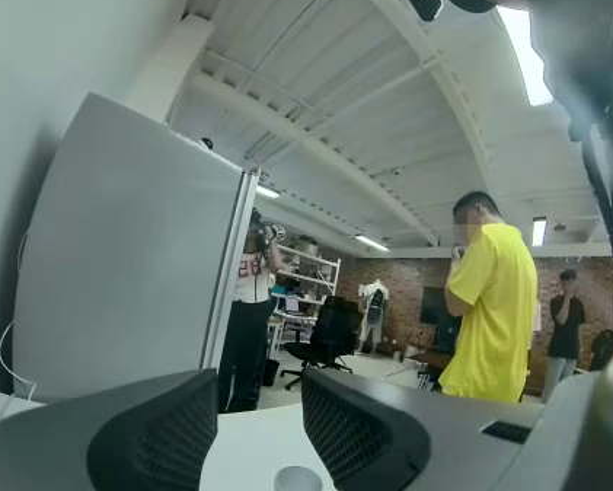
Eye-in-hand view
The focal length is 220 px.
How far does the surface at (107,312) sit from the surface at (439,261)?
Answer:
~17.8 ft
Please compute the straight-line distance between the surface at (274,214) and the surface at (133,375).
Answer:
~13.2 ft
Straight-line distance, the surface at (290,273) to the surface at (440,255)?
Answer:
~10.8 ft
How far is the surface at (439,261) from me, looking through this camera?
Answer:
~15.1 ft
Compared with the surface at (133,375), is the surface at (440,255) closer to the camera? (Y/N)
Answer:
N
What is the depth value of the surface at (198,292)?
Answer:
~1.8 ft
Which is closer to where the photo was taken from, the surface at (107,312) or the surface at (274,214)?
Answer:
the surface at (107,312)
